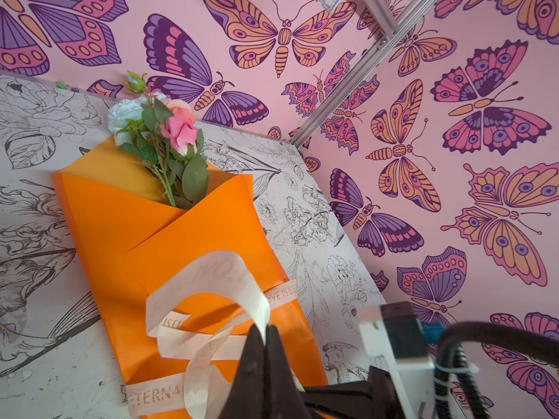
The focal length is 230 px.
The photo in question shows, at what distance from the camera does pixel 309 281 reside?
0.509 meters

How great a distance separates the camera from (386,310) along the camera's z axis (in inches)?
8.03

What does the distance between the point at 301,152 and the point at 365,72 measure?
0.311 metres

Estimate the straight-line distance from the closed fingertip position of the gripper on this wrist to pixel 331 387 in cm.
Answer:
18.7

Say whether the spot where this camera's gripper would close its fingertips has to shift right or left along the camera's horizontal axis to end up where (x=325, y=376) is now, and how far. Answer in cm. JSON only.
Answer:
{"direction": "right", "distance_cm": 6.6}

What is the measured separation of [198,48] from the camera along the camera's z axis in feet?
1.500

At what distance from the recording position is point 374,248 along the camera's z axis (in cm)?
74.8

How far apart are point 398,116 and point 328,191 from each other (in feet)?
0.955

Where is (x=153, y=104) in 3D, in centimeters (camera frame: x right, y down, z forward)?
(-19.5, -15.1, 34.7)

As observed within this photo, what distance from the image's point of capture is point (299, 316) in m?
0.333

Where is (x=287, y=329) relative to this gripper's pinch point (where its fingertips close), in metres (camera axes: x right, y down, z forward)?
(0.017, 0.100, 0.223)

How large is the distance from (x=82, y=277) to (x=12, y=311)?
0.192ft

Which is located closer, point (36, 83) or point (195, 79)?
point (36, 83)

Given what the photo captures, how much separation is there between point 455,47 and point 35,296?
0.895 m

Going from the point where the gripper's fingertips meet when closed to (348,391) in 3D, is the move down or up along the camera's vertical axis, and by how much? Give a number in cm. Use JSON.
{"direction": "down", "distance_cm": 10.9}

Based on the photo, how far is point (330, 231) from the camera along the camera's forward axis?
2.237ft

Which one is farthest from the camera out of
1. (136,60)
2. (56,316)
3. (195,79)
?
(195,79)

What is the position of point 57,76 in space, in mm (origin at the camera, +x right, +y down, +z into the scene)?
(-379, -212, 369)

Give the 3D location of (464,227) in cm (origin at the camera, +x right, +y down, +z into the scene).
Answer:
(44.9, 4.0, 61.1)

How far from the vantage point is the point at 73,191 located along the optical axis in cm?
24.5

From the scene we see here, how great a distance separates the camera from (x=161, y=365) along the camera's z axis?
233 millimetres

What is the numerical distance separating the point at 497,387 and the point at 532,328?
0.513 feet

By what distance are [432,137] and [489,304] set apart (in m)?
0.398

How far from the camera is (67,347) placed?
218 millimetres

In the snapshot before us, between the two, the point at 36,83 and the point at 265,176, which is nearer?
the point at 36,83

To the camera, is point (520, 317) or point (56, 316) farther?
point (520, 317)

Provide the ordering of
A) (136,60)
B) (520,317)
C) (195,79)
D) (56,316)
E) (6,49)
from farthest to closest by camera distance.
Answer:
(520,317), (195,79), (136,60), (6,49), (56,316)
